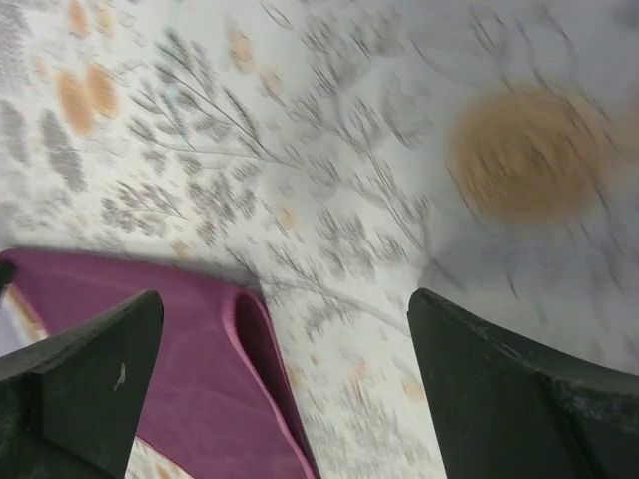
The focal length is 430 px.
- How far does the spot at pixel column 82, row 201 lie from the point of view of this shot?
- 31.6 cm
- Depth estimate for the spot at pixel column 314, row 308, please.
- 19.6 cm
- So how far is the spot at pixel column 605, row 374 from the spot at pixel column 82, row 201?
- 33.6 cm
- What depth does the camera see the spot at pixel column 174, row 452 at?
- 42.3 cm
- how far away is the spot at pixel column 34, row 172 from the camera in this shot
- 36.0 cm
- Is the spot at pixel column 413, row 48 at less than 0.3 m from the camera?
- yes
